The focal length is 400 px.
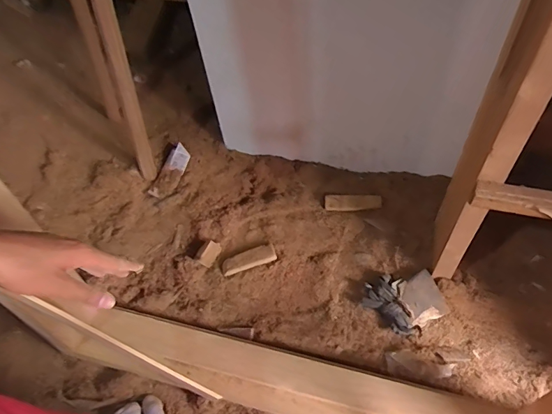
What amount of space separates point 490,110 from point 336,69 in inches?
12.51

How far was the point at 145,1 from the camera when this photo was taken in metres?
1.199

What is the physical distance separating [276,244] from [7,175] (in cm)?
76.8

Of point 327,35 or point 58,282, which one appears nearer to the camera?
point 58,282

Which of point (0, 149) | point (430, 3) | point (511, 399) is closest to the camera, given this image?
point (430, 3)

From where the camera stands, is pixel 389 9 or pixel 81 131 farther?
pixel 81 131

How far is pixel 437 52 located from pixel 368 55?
4.71 inches

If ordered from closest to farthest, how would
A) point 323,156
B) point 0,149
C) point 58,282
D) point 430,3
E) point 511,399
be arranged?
point 58,282 < point 430,3 < point 511,399 < point 323,156 < point 0,149

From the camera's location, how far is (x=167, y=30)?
3.528 feet

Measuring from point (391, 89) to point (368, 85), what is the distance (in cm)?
4.6

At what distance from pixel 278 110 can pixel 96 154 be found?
537mm

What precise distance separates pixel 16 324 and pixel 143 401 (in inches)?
15.47

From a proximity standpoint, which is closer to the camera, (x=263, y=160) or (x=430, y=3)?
(x=430, y=3)

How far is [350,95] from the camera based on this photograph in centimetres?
81.7

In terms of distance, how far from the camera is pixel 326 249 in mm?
854

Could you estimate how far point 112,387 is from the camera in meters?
0.757

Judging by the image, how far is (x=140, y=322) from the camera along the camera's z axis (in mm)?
812

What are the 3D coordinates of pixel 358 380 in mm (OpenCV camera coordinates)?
(148, 310, 692)

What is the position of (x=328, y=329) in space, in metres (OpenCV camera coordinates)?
(0.105, 0.242, 0.774)

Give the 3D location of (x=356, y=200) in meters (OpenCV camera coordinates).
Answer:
(0.181, -0.014, 0.879)

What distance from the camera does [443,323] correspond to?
0.762m

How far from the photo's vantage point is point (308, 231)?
884 mm

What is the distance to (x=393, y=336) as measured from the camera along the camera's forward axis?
749mm
